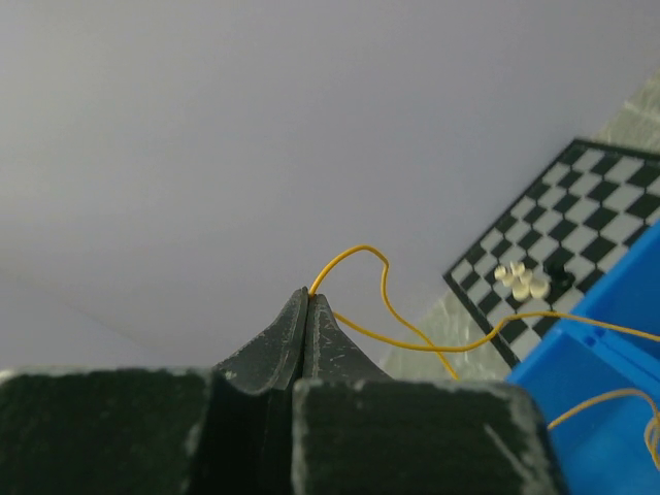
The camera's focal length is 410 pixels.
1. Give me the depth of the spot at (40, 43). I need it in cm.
roughly 53.9 centimetres
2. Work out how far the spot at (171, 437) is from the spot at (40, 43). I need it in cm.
roughly 69.7 centimetres
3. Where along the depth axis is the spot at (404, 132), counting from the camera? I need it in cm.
roughly 63.2 centimetres
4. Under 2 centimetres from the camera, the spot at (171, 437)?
nope
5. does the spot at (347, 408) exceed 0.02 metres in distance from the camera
yep
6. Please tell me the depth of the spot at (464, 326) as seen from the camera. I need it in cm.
roughly 64.0 centimetres
